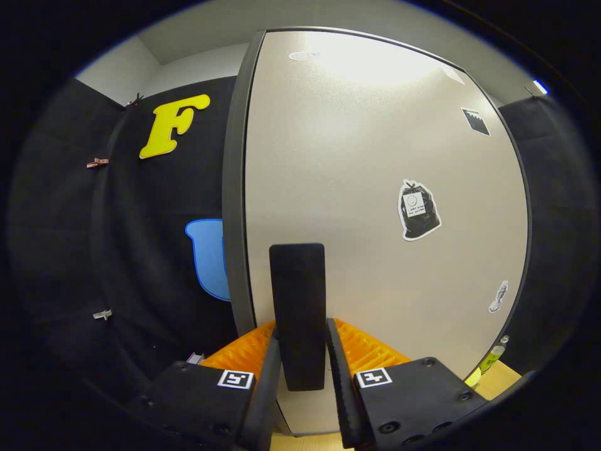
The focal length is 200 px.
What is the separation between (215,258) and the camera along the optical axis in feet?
1.894

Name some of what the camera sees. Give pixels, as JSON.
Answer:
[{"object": "black flat rectangular door handle", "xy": [297, 301]}]

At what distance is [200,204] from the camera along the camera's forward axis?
1.876 feet

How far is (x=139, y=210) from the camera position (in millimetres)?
546

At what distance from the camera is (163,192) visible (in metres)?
0.558

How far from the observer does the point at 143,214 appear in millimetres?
548

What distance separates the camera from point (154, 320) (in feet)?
1.695

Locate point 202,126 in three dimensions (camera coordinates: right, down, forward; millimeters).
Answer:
(-335, -388, 566)

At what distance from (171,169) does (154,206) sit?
0.149 metres

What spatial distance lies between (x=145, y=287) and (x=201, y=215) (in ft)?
1.198

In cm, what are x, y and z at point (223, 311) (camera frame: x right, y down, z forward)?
(-25.2, 31.5, 58.1)

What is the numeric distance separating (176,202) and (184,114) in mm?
381

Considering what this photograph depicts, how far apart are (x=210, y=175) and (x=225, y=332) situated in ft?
1.935

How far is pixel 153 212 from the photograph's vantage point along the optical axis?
554 millimetres

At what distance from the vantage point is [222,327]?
0.571 m
